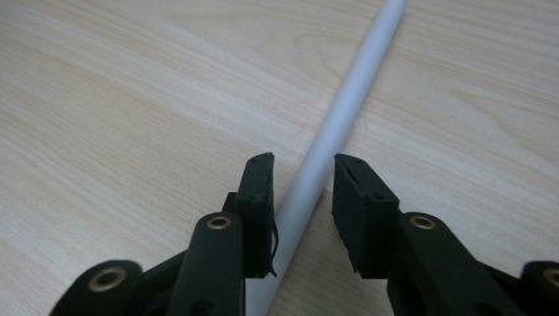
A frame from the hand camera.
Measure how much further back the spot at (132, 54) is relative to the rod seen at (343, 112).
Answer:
about 3.3cm
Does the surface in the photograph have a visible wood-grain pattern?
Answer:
Yes, the surface has a visible wood-grain pattern.
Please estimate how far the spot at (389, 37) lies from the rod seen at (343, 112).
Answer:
about 5.4cm
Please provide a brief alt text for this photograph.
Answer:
White rod between black gripper fingers
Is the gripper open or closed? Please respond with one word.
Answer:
Open
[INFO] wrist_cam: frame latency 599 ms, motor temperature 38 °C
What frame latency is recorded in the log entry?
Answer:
The recorded frame latency is 599 ms.
